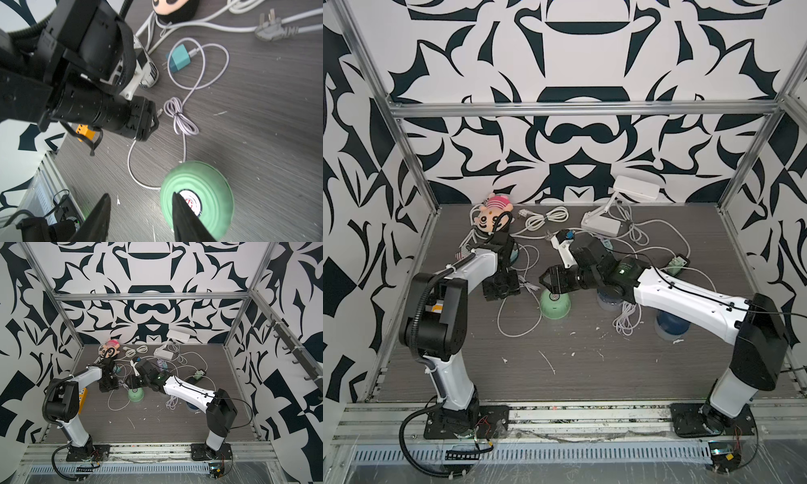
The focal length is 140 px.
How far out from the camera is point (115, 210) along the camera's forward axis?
1.036ft

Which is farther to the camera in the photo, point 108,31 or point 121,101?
point 121,101

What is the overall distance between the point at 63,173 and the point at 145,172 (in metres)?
0.325

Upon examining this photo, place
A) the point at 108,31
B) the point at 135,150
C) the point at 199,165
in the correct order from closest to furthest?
the point at 108,31
the point at 199,165
the point at 135,150

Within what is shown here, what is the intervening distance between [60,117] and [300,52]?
0.362 m

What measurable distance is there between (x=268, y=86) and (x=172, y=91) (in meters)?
0.171

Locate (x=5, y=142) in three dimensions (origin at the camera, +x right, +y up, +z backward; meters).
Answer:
(-0.496, -0.063, -0.367)

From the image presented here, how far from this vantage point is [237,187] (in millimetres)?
240

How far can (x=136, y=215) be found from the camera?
293mm

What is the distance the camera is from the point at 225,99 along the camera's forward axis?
0.281 m

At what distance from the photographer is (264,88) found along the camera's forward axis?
26.1cm

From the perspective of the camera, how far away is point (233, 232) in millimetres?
227

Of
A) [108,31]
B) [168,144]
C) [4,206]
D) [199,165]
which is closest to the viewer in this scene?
[108,31]

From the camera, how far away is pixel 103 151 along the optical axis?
1.237ft

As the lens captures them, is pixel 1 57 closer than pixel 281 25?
Yes

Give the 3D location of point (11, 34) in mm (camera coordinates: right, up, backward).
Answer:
(-135, 74, -106)

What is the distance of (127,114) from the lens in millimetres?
197

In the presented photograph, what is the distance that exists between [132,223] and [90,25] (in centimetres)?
34.1

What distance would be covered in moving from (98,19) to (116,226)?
37.1cm

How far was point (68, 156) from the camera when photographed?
17.13 inches

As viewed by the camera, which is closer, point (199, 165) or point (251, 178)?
point (199, 165)

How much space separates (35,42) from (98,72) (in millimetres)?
64

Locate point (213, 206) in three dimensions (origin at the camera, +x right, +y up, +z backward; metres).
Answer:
(0.052, -0.083, -0.149)
